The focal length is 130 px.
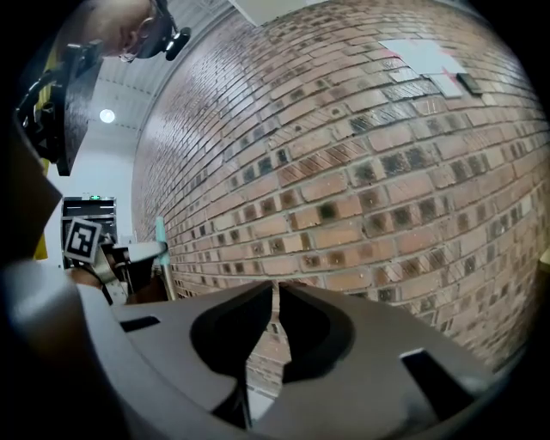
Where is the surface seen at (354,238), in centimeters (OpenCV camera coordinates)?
(17.9, 4.8, 26.8)

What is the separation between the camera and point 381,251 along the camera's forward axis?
0.785 ft

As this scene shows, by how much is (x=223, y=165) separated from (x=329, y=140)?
1.228ft

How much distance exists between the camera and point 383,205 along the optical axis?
0.774 feet

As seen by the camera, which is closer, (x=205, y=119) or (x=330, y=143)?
(x=330, y=143)

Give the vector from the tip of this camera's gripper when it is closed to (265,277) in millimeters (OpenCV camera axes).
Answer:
(-24, 135, 280)

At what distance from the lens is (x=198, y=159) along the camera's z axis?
551mm

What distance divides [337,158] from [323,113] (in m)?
0.137

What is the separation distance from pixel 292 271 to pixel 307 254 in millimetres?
68

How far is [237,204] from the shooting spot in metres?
0.427

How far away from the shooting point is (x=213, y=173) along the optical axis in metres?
0.488

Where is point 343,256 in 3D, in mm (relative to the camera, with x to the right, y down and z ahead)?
(160, 92, 281)

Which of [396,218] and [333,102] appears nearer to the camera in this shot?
[396,218]

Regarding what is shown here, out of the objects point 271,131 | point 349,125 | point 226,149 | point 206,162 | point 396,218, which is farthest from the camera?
point 206,162

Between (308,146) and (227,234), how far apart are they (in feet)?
1.285

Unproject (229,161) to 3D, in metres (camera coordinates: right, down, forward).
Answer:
(-0.168, -0.207, 0.440)

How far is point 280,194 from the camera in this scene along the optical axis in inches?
13.83

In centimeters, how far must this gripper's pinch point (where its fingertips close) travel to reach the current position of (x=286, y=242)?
24.5

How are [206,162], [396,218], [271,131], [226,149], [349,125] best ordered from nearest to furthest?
[396,218], [349,125], [271,131], [226,149], [206,162]

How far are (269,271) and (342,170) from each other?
1.120ft

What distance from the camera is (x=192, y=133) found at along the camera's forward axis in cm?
59.6

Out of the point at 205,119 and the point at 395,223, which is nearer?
the point at 395,223

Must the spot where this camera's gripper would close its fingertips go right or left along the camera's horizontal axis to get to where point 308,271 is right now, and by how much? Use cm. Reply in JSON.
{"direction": "right", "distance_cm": 9.2}

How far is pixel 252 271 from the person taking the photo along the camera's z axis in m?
0.411

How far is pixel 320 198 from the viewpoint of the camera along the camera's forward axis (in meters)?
0.302

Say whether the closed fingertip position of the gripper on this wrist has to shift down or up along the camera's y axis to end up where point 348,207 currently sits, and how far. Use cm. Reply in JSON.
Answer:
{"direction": "up", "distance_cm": 7.6}

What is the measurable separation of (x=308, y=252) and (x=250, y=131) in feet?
1.404
